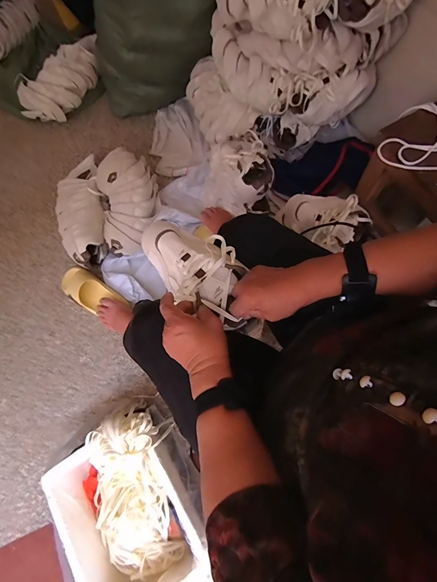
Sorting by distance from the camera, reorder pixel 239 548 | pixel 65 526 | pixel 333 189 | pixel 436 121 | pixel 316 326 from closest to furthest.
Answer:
pixel 239 548 < pixel 316 326 < pixel 436 121 < pixel 65 526 < pixel 333 189

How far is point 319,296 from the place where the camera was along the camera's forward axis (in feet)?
1.213

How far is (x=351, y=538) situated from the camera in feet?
0.568

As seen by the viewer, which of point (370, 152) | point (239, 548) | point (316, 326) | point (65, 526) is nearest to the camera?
point (239, 548)

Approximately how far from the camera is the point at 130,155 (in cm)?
99.2

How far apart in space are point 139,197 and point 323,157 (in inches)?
25.52

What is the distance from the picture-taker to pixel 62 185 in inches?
39.41

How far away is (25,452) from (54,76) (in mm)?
1320

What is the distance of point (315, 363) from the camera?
32.8 centimetres

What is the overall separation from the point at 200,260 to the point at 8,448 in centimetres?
83.4

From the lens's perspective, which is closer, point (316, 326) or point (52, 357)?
point (316, 326)

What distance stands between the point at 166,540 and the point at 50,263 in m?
0.883

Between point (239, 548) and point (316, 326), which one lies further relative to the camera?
point (316, 326)

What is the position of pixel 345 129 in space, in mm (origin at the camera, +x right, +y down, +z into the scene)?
(451, -574, 1051)

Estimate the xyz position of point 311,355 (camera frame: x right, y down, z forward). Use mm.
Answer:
(109, 75, 347)

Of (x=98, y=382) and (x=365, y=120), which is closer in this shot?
(x=98, y=382)

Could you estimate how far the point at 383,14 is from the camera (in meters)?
0.639

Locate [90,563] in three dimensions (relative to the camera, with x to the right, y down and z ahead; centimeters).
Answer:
(-27.2, 57.9, 62.6)

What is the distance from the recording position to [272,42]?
2.453 ft

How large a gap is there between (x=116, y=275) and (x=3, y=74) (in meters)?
1.238

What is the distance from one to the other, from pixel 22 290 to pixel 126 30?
889 millimetres

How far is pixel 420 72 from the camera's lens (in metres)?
0.840

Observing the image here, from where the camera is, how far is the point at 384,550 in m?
0.159
